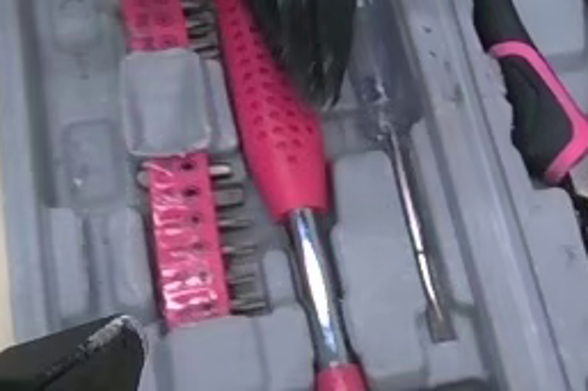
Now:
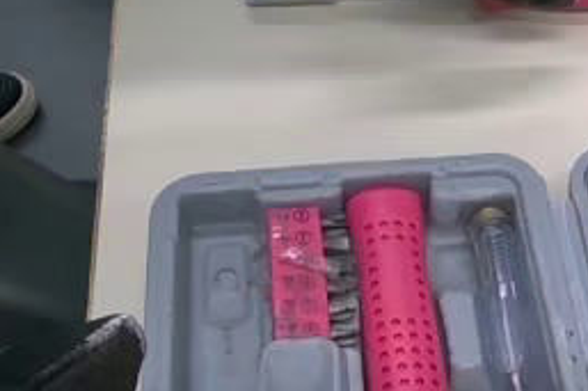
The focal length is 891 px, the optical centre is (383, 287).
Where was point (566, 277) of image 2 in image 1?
out of view
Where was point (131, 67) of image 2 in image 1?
out of view
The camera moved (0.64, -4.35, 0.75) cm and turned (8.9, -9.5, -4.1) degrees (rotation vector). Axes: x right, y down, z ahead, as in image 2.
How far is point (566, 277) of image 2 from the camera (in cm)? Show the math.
Same point in image 1: out of view, so can't triangulate
Depth by eye ≈ 25.7 cm
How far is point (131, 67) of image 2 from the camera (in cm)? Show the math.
Same point in image 1: out of view, so can't triangulate
Depth by eye ≈ 33.0 cm
